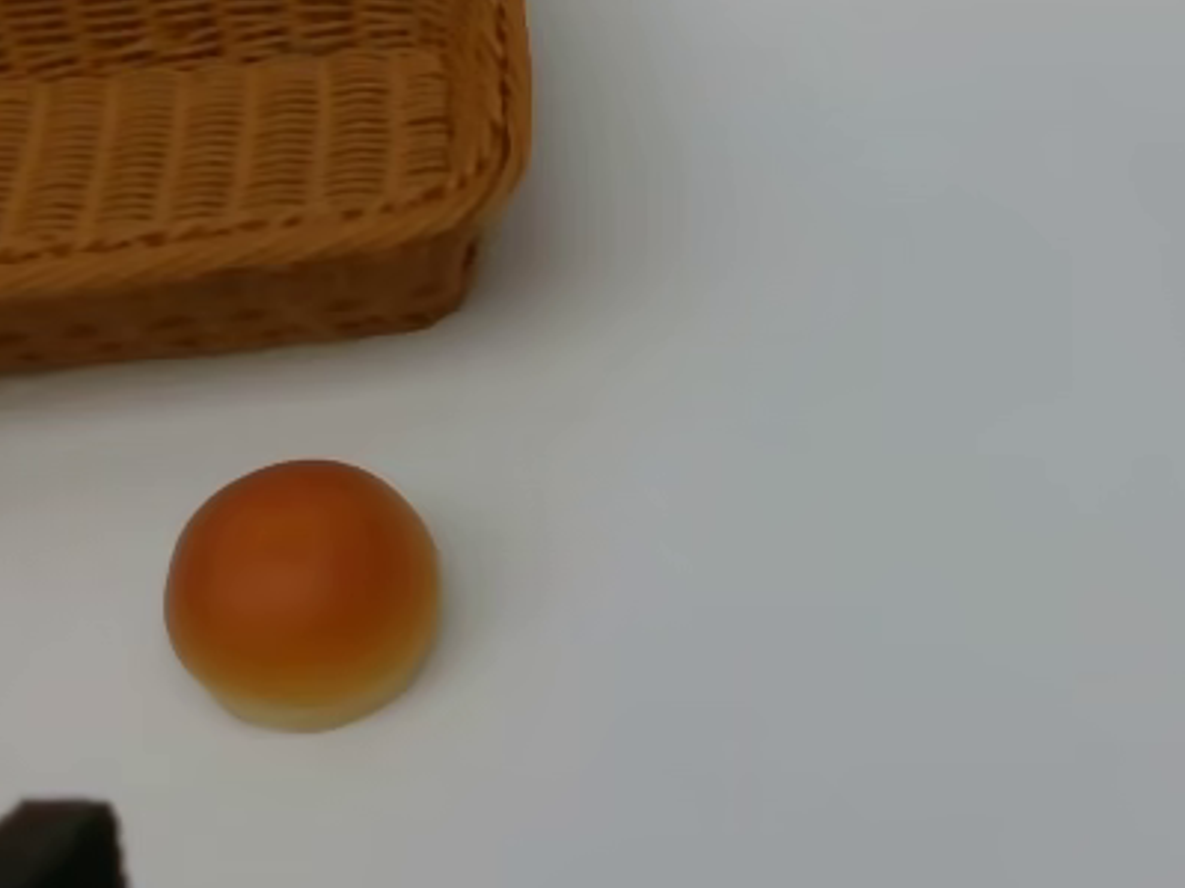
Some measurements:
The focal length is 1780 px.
Q: For my lab report, what is the width of the peach-like fruit at (301, 592)? Give it in inches. Leave out the unit.
A: 2.6
Q: Compute the depth of the tan basket at (96, 173) in camera coordinates. Give it in inches. Leave out the unit.
A: 23.3
